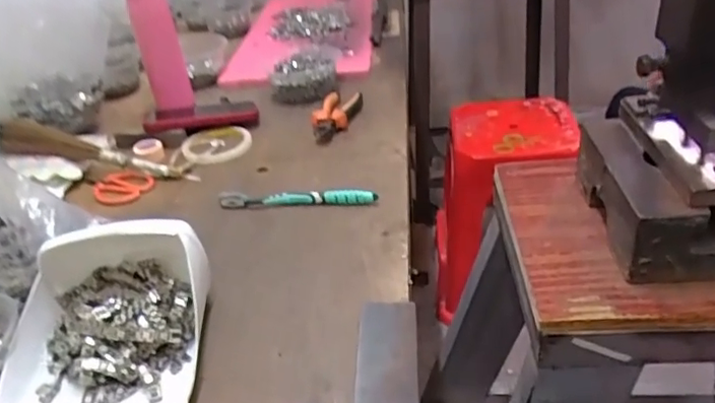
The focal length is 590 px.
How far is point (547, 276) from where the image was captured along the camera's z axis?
0.60 m

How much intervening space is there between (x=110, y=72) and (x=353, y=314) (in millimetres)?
743

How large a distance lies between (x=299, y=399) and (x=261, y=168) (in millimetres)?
386

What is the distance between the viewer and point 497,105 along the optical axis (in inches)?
59.99

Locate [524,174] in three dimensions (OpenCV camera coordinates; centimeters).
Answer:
(21.6, -3.6, 77.0)

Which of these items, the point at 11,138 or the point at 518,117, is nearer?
the point at 11,138

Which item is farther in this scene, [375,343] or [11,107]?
[11,107]

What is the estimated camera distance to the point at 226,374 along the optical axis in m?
0.49

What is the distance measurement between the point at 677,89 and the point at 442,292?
1021 mm

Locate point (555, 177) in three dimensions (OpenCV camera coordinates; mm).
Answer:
(251, -31, 757)

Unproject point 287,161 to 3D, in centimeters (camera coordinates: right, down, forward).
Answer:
(-9.3, -5.3, 79.3)

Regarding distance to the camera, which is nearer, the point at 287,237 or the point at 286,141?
the point at 287,237

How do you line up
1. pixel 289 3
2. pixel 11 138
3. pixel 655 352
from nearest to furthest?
pixel 655 352
pixel 11 138
pixel 289 3

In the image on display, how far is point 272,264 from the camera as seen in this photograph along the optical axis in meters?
0.62

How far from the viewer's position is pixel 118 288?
0.52 m

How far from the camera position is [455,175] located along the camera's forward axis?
1.40 m

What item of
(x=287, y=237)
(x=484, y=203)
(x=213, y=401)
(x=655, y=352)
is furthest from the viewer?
(x=484, y=203)

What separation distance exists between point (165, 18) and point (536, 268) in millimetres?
651

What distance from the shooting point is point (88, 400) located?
0.46 m

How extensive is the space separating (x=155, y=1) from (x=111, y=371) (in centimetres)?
60.0

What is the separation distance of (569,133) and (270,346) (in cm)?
103.5

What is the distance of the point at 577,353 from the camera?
1.875ft

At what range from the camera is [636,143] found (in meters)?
0.65
